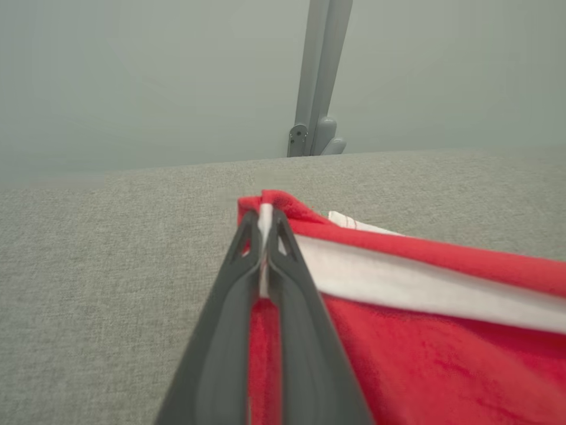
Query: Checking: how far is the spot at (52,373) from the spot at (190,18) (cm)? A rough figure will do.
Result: Estimated: 43 centimeters.
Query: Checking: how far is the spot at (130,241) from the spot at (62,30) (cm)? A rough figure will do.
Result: Estimated: 38 centimeters.
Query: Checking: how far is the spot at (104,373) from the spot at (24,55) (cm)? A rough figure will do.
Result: Estimated: 48 centimeters.
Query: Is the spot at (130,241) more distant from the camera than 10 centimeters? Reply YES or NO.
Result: YES
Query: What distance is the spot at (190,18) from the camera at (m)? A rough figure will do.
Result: About 0.38 meters.
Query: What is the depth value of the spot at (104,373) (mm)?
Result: Approximately 126 millimeters.
